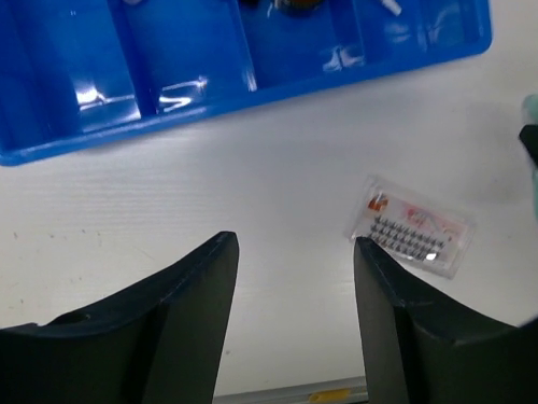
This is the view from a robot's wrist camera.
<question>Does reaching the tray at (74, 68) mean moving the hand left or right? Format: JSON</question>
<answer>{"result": "left"}</answer>
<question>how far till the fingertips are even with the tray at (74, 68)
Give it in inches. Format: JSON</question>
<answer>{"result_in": 7.9}</answer>
